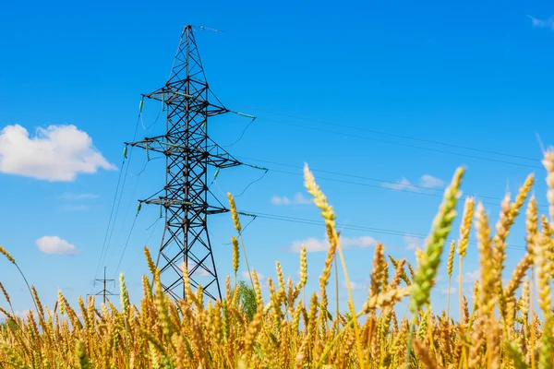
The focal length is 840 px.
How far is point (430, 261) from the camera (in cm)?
49.3
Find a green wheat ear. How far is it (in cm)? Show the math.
Position in the image: (436, 245)
Edge pixels: (414, 314), (460, 168)
Size in the image = sqrt((460 - 414)^2 + (314 - 168)^2) = 153 px
Actual size ≈ 9.0 cm
Depth = focal length * actual size / size in the image = 840 * 9.0 / 153 = 49.4 cm
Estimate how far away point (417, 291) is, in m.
0.50
